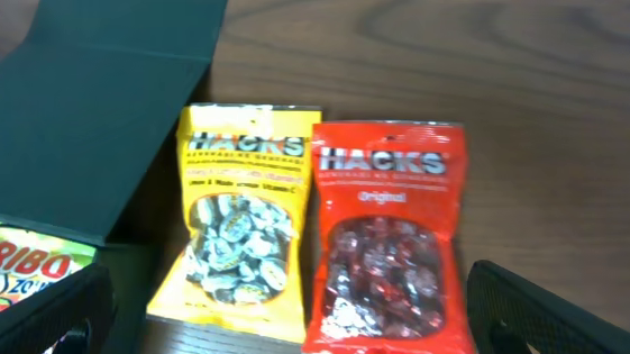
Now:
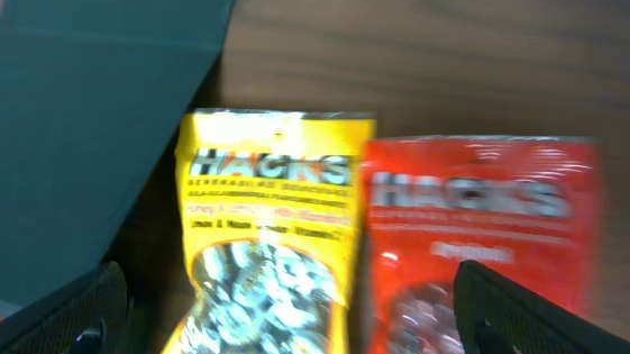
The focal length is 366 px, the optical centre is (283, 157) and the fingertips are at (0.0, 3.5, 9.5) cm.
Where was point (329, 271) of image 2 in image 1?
[288, 215]
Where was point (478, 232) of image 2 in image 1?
[389, 184]
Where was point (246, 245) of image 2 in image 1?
[229, 199]
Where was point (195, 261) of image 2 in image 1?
[191, 209]
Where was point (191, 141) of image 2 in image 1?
[188, 126]
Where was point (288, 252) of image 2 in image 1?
[258, 202]
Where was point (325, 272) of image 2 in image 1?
[285, 216]
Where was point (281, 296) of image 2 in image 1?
[253, 233]
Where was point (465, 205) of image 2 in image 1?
[381, 167]
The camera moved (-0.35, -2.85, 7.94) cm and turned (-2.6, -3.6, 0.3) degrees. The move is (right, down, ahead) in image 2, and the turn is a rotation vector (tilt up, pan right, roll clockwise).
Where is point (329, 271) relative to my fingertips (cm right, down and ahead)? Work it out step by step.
Same point in image 1: (288, 215)
Lens distortion: small
With the camera's turn undone = (288, 215) rotated by (2.6, 3.6, -0.3) degrees = (311, 198)
Parallax in y = 198 - 271 = -73 px
Pixels from centre = 198 - 157 = 41 px
Depth = (focal length × move down - pixels from centre × move ahead) / parallax = (366 × (-2.85) - 41 × 7.94) / (-73) = (-1043.1 - 325.54) / (-73) = -1368.64 / (-73) = 18.7 cm
Right of the camera = (x - centre x) × depth / focal length = (329 - 283) × 18.7 / 366 = 2.4 cm
Down from the camera = (y - centre y) × depth / focal length = (271 - 157) × 18.7 / 366 = 5.8 cm
Offset = (right, down, depth) - fingertips = (2.4, 5.8, 18.7) - (0.0, 3.5, 9.5) = (2.4, 2.3, 9.2) cm
Between the fingers? no
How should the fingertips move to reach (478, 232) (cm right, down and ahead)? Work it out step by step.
Same point in image 1: (389, 184)
Lens distortion: small
With the camera's turn undone = (389, 184) rotated by (2.6, 3.6, -0.3) degrees = (414, 167)
Parallax in y = 167 - 232 = -65 px
Pixels from centre = 167 - 157 = 10 px
Depth = (focal length × move down - pixels from centre × move ahead) / parallax = (366 × (-2.85) - 10 × 7.94) / (-65) = (-1043.1 - 79.4) / (-65) = -1122.5 / (-65) = 17.3 cm
Right of the camera = (x - centre x) × depth / focal length = (478 - 283) × 17.3 / 366 = 9.2 cm
Down from the camera = (y - centre y) × depth / focal length = (232 - 157) × 17.3 / 366 = 3.5 cm
Offset = (right, down, depth) - fingertips = (9.2, 3.5, 17.3) - (0.0, 3.5, 9.5) = (9.2, 0.0, 7.8) cm
Between the fingers? no
